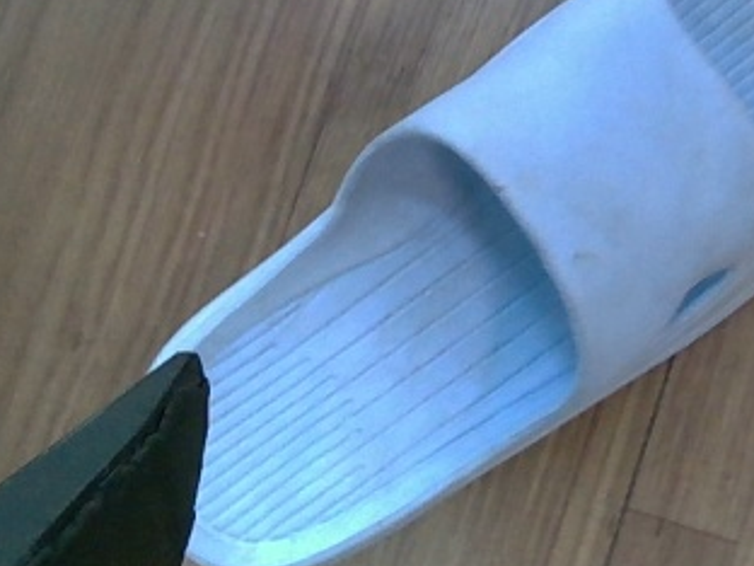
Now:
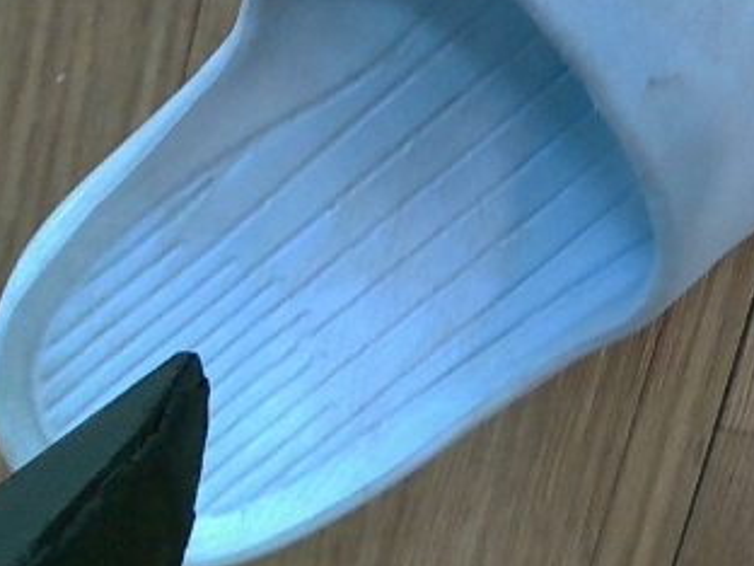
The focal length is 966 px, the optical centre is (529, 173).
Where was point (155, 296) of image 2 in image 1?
[249, 383]
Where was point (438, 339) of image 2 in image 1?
[436, 426]
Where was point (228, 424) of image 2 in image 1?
[289, 474]
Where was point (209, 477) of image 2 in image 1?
[272, 511]
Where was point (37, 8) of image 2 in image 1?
[193, 188]
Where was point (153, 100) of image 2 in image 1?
[260, 253]
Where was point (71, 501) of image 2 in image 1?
on the gripper
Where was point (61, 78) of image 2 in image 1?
[202, 235]
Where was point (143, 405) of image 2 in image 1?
on the gripper
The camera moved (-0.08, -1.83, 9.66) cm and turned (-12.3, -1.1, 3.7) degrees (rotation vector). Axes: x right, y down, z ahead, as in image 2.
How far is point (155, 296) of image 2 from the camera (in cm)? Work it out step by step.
In image 1: (249, 383)
Lens distortion: small
Without the rotation = (249, 383) rotated by (12.3, 1.1, -3.7) degrees = (283, 188)
Shift in x = 283 - 155 = 128 px
Pixels from centre = 283 - 529 = -246 px
Depth = (focal length * move right - pixels from centre * move ahead) / shift = (966 * (-0.08) - (-246) * 9.66) / 128 = (-77.28 - (-2376.36)) / 128 = 2299.08 / 128 = 18.0 cm
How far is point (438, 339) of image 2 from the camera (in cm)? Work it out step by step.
In image 1: (436, 426)
Lens distortion: small
Without the rotation = (436, 426) rotated by (12.3, 1.1, -3.7) degrees = (467, 218)
Shift in y = 218 - 339 = -121 px
Pixels from centre = 218 - 173 = 45 px
Depth = (focal length * move down - pixels from centre * move ahead) / shift = (966 * (-1.83) - 45 * 9.66) / (-121) = (-1767.78 - 434.7) / (-121) = -2202.48 / (-121) = 18.2 cm
